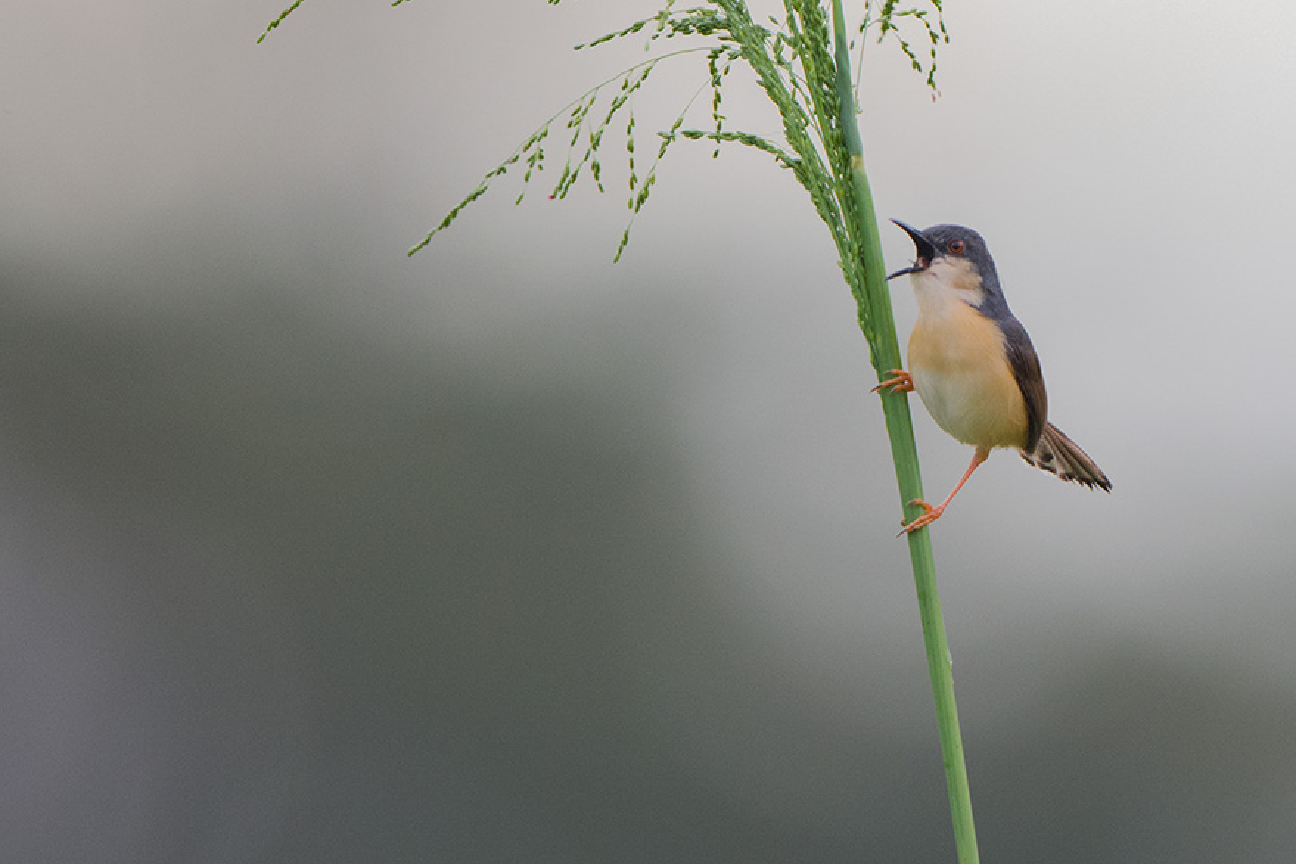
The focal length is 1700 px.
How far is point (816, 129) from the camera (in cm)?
42.8
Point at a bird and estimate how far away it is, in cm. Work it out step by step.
Position in the image: (978, 364)
Edges: (910, 226), (1028, 465)
Apparent span = sqrt((1028 - 910)**2 + (465 - 226)**2) = 267 px
True span ~ 8.5 cm
Distance = focal length * true span / apparent span = 1700 * 8.5 / 267 = 54.1 cm
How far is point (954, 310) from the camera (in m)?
0.539
